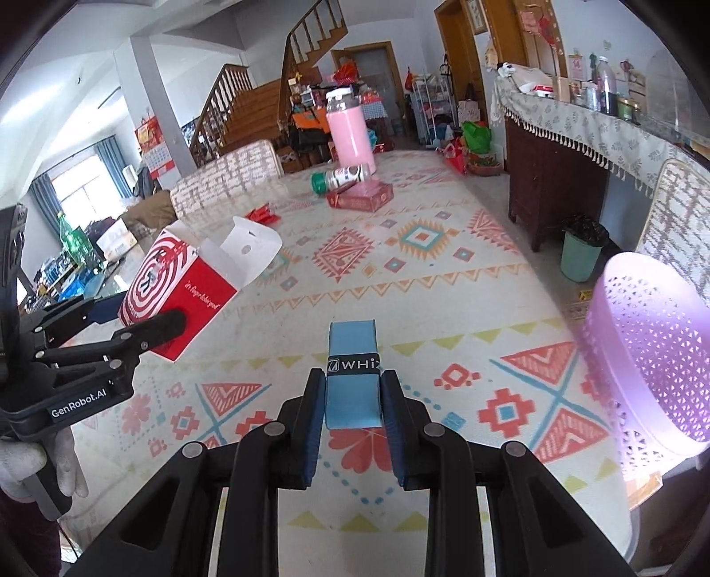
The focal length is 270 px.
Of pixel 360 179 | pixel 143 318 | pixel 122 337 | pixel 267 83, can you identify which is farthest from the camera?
pixel 267 83

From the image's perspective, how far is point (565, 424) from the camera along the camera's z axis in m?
0.117

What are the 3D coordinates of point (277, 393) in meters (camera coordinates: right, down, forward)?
(-0.055, 0.066, 0.194)

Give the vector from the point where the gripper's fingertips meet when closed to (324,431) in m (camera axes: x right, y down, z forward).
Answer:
(-0.018, 0.045, 0.034)

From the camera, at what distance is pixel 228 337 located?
255mm

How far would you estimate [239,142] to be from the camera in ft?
10.437

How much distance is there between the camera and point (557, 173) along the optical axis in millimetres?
945

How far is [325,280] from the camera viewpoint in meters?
0.280

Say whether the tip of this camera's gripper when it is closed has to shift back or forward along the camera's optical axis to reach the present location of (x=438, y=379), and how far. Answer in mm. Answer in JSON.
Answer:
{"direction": "forward", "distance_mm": 41}

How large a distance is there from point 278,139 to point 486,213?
3415 millimetres

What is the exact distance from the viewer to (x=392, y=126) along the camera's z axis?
3798mm

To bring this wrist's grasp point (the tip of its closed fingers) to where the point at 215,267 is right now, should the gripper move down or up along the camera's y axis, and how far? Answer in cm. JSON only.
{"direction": "up", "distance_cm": 6.2}

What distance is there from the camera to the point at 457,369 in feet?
0.561

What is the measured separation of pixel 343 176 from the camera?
1.428ft

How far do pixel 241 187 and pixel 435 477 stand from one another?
33.14 inches

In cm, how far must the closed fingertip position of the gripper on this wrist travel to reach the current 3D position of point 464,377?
8.4

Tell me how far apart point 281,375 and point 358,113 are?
458 mm

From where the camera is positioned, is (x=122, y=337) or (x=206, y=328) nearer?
(x=122, y=337)

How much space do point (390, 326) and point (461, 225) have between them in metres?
0.169

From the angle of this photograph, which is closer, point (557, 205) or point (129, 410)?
point (129, 410)

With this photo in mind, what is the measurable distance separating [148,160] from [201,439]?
327.8 cm

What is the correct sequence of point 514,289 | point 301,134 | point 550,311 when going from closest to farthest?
point 550,311
point 514,289
point 301,134

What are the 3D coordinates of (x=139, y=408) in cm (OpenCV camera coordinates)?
(-22.6, 10.9, 21.1)

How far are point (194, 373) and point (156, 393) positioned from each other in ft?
0.185

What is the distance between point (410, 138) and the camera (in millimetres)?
3584

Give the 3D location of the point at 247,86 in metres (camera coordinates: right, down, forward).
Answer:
(-1.896, -4.044, 3.532)
